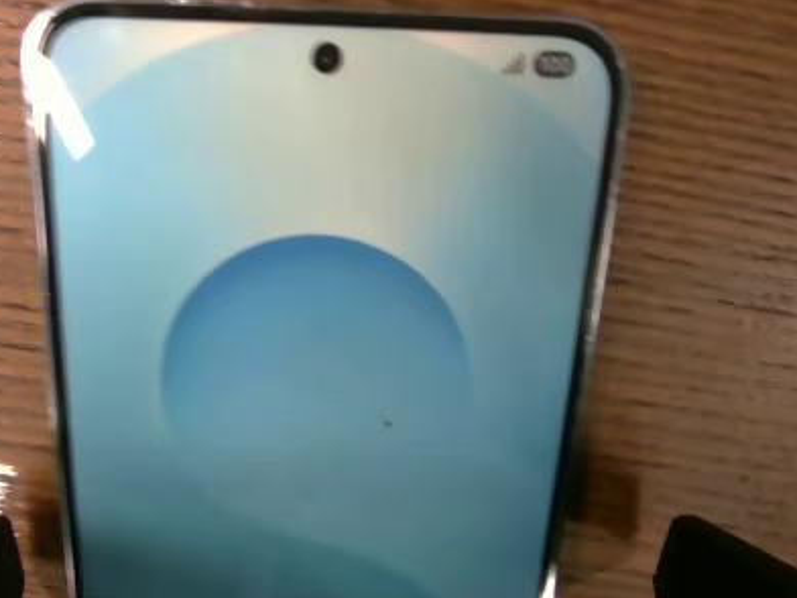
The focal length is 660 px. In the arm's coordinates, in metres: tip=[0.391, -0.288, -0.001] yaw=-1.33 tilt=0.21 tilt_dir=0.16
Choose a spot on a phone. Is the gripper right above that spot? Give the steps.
Phone: at (326, 359)
Going straight down, the gripper lands at: (338, 549)
Offset right in the image: about -0.002 m
Offset up in the image: about 0.029 m
Image right, in the arm's axes = (cos(yaw), sin(yaw)) = (cos(-1.33), sin(-1.33)) = (0.238, -0.971)
Image up, in the arm's axes = (-sin(yaw), cos(yaw)) = (0.971, 0.238)
Move = offset right * image right + offset up * image up = -0.002 * (0.238, -0.971) + 0.029 * (0.971, 0.238) = (0.028, 0.009) m
Goal = tip + move = (0.391, -0.288) + (0.028, 0.009) = (0.419, -0.279) m
Length of the move = sqrt(0.028^2 + 0.009^2) = 0.029 m
Lined up (within 0.02 m)? 0.029 >= 0.02, so no
